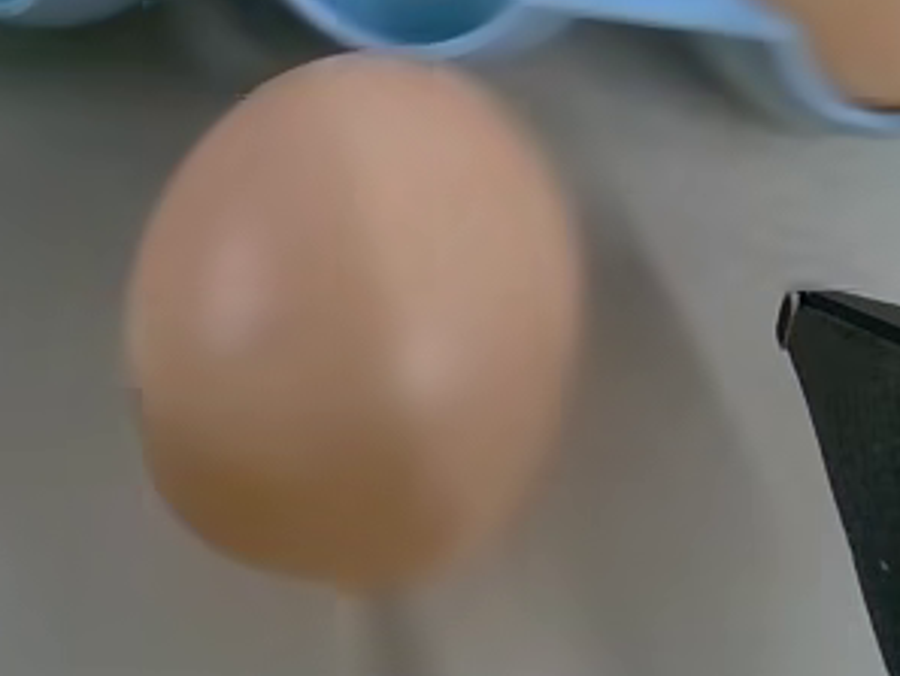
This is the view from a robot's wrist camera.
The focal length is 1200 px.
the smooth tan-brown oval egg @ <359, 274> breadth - 0.04 m.
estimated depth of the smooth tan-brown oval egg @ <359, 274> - 0.09 m.
